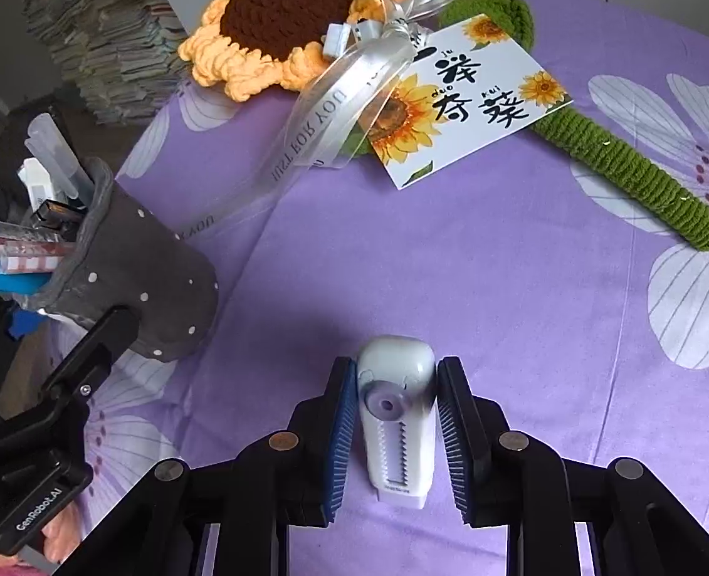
between the white correction tape at pixel (397, 423) and the purple tablecloth at pixel (525, 279) which is further from camera
My answer is the purple tablecloth.
between the point at (136, 473) and the point at (682, 387) which is further from camera
My answer is the point at (136, 473).
between the point at (392, 326) and the point at (639, 32) which is further from camera
My answer is the point at (639, 32).
